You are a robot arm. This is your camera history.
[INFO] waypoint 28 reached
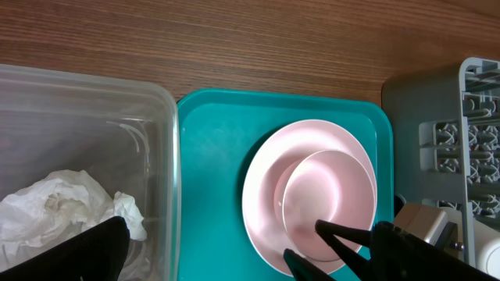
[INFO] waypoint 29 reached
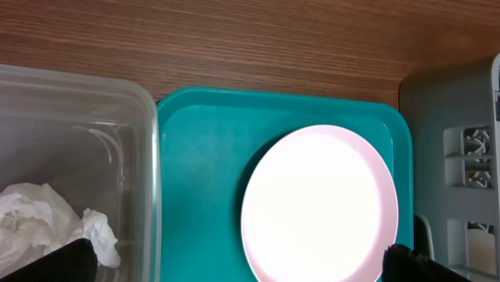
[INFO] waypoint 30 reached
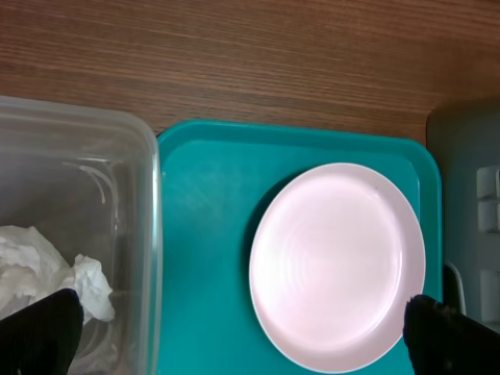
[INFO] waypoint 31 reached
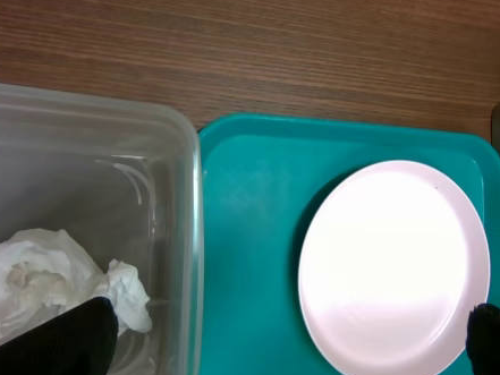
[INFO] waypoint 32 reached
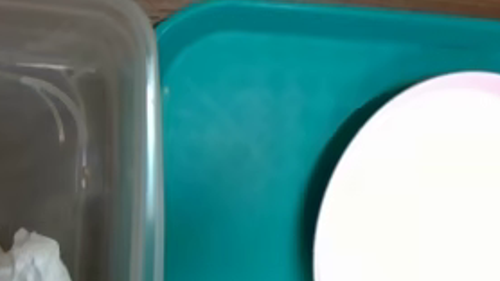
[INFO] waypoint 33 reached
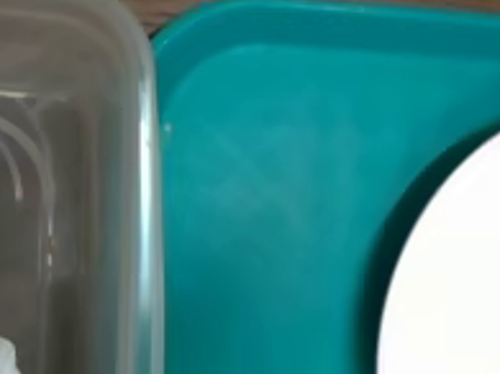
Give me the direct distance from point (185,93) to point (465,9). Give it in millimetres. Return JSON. {"value_mm": 112}
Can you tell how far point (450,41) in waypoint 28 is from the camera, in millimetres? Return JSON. {"value_mm": 435}
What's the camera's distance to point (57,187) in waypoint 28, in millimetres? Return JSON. {"value_mm": 185}
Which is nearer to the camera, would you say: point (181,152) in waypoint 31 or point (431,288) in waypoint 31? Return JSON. {"value": "point (181,152) in waypoint 31"}
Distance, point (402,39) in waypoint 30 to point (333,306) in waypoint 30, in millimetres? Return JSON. {"value_mm": 297}
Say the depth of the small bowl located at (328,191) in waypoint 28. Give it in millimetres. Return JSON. {"value_mm": 332}
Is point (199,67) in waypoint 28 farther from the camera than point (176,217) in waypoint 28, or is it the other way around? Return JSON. {"value": "point (199,67) in waypoint 28"}
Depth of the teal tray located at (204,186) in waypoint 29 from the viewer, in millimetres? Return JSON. {"value_mm": 285}
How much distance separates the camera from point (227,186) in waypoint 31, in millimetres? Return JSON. {"value_mm": 287}
